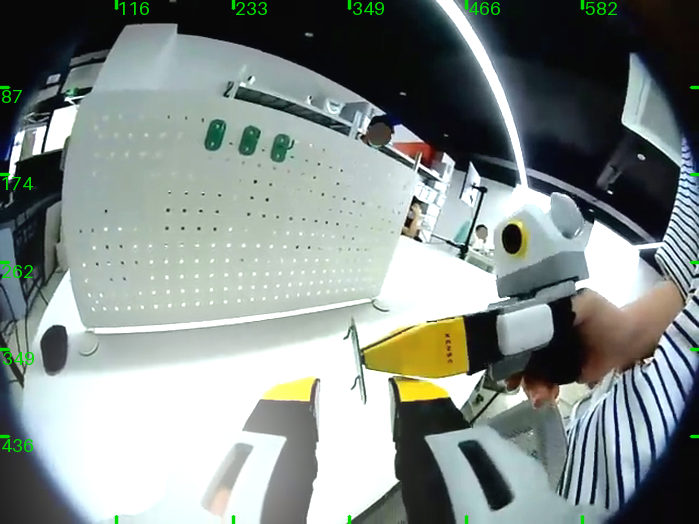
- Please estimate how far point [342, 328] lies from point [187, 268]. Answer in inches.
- approx 13.0 in
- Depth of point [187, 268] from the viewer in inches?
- 11.4 in.
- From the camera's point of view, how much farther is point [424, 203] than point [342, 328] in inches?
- Close to 149.7 in.
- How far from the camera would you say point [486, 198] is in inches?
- Somewhere near 189.1 in.
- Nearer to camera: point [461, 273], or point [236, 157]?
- Point [236, 157] is closer.
